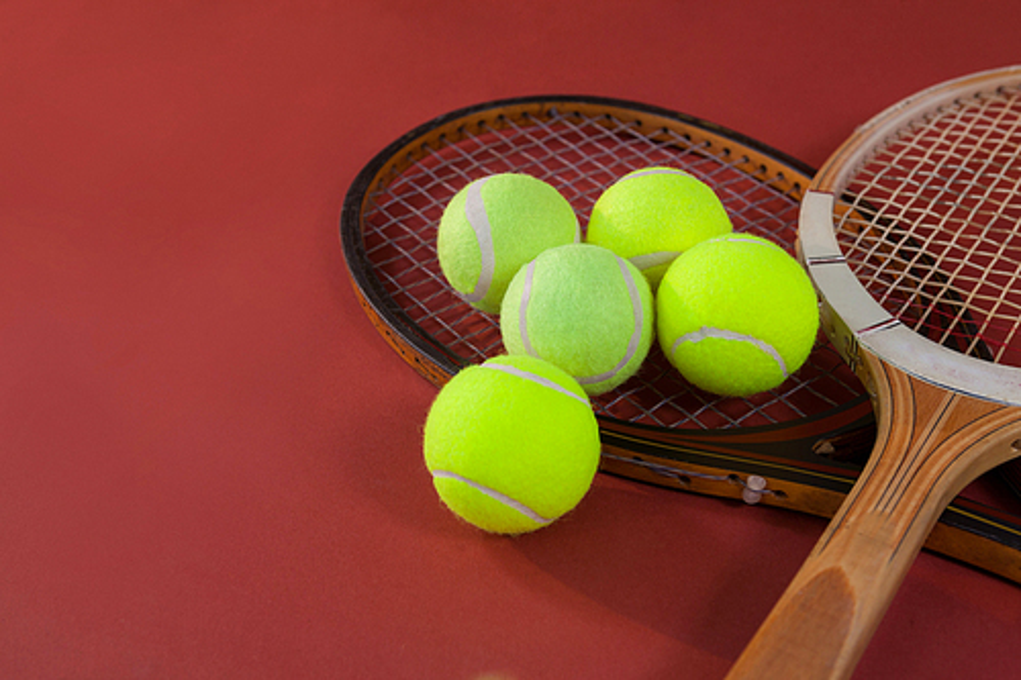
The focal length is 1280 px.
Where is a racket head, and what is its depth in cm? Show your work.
Pixel: (582, 178)
Edge pixels: (374, 158), (868, 411)
Apparent size = √((868 - 374)² + (411 - 158)²) = 555 px
Physical size ≈ 27.4 cm
Depth = focal length · physical size / apparent size = 1280 · 27.4 / 555 = 63.2 cm
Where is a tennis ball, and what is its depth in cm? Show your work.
Pixel: (511, 444)
Edge pixels: (493, 531), (531, 358)
Apparent size = √((531 - 493)² + (531 - 358)²) = 177 px
Physical size ≈ 6.3 cm
Depth = focal length · physical size / apparent size = 1280 · 6.3 / 177 = 45.6 cm
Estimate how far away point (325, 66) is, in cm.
80.7
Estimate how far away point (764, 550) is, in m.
0.48
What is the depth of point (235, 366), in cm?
56.3
